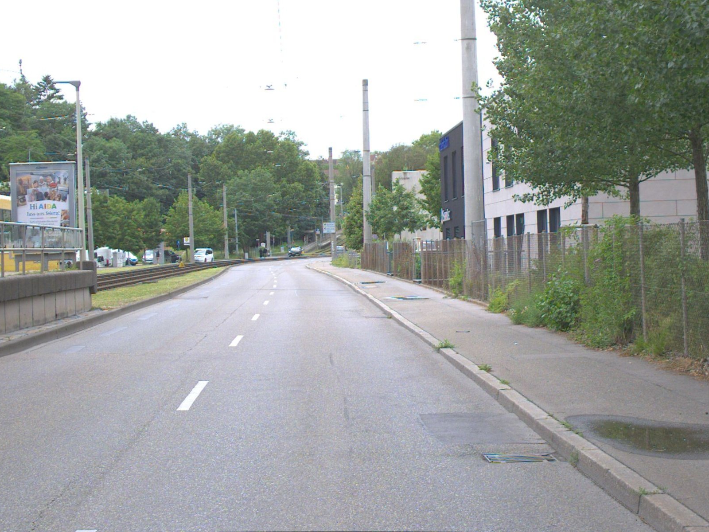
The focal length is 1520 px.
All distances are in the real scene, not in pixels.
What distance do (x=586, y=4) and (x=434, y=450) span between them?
44.4 feet

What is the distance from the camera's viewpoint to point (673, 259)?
18.7 meters

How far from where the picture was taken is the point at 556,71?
81.9 ft

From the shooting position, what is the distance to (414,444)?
1177cm

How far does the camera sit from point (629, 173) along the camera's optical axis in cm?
2770

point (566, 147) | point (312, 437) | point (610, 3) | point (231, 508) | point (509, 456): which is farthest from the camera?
point (566, 147)

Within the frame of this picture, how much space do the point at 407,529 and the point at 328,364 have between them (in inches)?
445

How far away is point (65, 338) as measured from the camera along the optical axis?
2502 centimetres

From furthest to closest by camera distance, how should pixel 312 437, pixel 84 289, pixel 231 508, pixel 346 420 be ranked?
pixel 84 289, pixel 346 420, pixel 312 437, pixel 231 508

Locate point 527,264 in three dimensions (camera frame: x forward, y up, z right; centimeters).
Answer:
(3110, 3, 354)

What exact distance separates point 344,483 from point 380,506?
34.3 inches

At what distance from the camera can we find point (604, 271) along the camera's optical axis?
21.8m

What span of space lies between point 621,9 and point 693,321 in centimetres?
438

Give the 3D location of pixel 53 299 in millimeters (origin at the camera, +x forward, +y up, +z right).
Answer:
(27020, -599, -5373)

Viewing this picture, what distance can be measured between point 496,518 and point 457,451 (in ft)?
9.73

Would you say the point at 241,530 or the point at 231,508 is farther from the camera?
the point at 231,508

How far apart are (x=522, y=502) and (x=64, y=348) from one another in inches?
589

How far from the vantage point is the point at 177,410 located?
14.2 m

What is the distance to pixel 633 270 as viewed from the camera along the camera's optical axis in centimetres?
2033

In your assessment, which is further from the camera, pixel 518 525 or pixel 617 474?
pixel 617 474

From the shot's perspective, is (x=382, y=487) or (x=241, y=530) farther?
(x=382, y=487)

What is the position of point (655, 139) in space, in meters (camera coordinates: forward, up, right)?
(22.70, 1.88, 4.49)

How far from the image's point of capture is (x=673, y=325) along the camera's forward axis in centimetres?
1818
